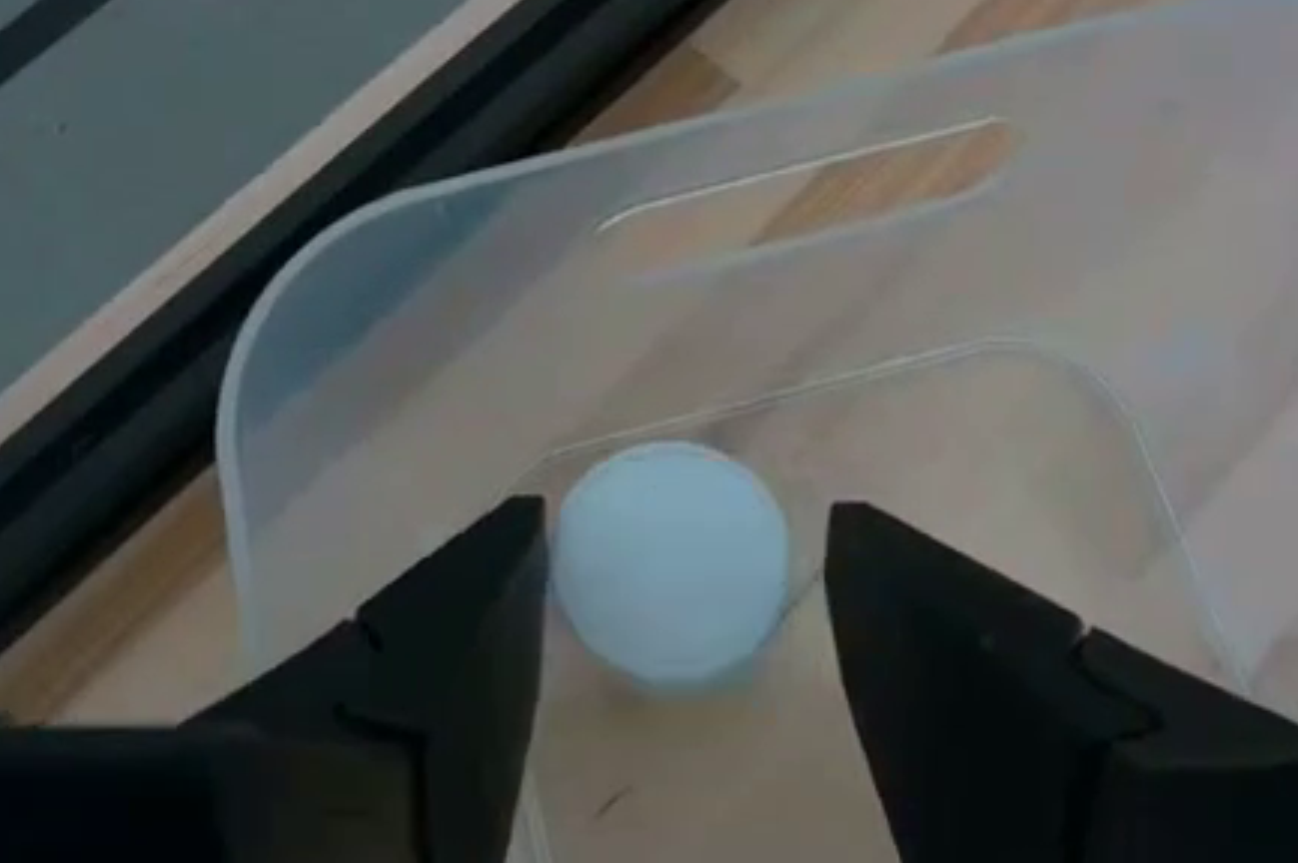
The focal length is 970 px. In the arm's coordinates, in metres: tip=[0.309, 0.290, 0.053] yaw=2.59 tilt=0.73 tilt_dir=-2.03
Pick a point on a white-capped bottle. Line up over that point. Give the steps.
White-capped bottle: pixel (669, 558)
Where the gripper would land: (705, 556)
Gap right in the image ~ -0.004 m
Gap up in the image ~ -0.001 m
Image right, in the arm's axes = (cos(yaw), sin(yaw)) = (cos(2.59), sin(2.59)) = (-0.852, 0.524)
Image up, in the arm's axes = (-sin(yaw), cos(yaw)) = (-0.524, -0.852)
Move = gap right * image right + gap up * image up = -0.004 * (-0.852, 0.524) + (-0.001) * (-0.524, -0.852) = (0.004, -0.001) m
Target = tip + move = (0.309, 0.290) + (0.004, -0.001) = (0.313, 0.289) m
Distance to move = sqrt(0.004**2 + (-0.001)**2) = 0.004 m
Lined up before the move (within 0.02 m)? 0.004 < 0.02, so yes
